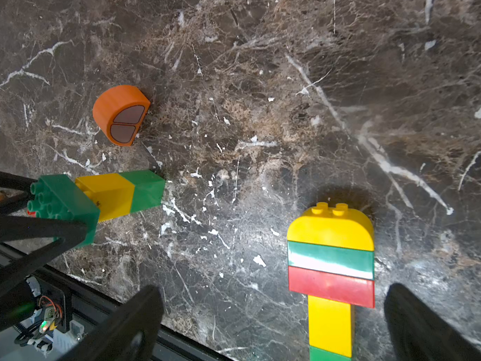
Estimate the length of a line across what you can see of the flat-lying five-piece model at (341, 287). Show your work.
True size: about 6.4 cm
Edges: (289, 288), (374, 287)
Size in pixels = sqrt((374 - 289)^2 + (288 - 287)^2) = 85 px
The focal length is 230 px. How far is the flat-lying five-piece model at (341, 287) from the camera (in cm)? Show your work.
Distance from the camera = focal length * true size / size in pixels = 230 * 6.4 / 85 = 17.3 cm
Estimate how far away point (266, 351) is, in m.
0.239
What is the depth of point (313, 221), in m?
0.175
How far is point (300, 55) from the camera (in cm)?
20.3
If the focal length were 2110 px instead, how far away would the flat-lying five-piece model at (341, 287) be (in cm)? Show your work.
Distance from the camera = focal length * true size / size in pixels = 2110 * 6.4 / 85 = 158.9 cm
